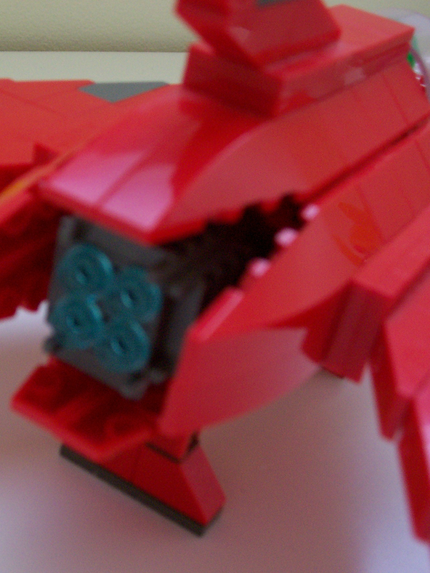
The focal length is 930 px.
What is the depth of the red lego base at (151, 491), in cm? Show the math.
Edge pixels: (61, 445), (206, 529)
Physical span ≈ 3.2 cm
Span in the image = √((206 − 61)² + (529 − 445)²) = 168 px
Depth = focal length × physical span / span in the image = 930 × 3.2 / 168 = 17.7 cm
